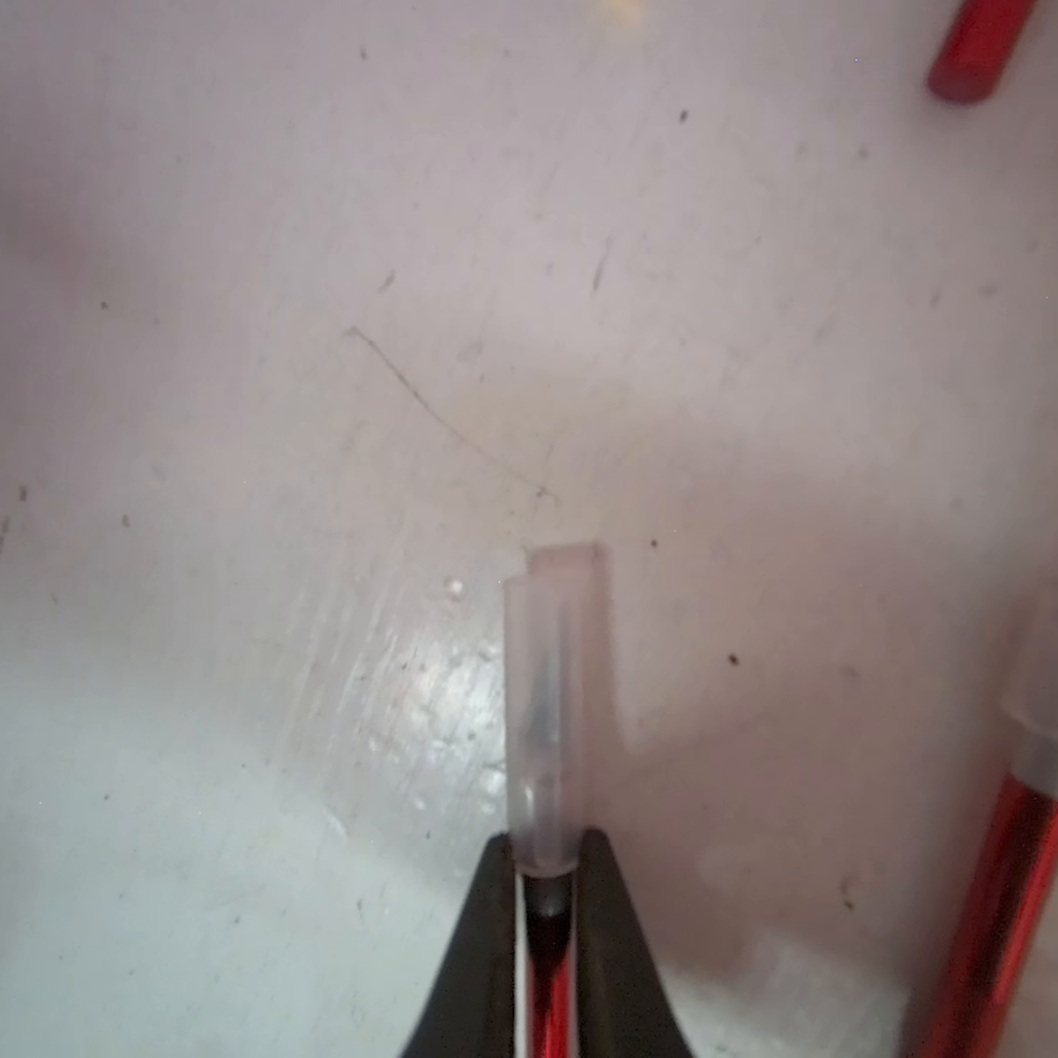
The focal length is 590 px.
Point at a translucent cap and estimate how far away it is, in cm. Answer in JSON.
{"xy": [555, 597], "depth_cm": 9.3}
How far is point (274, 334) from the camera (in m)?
0.10
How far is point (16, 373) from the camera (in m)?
0.11
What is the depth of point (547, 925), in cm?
9.2
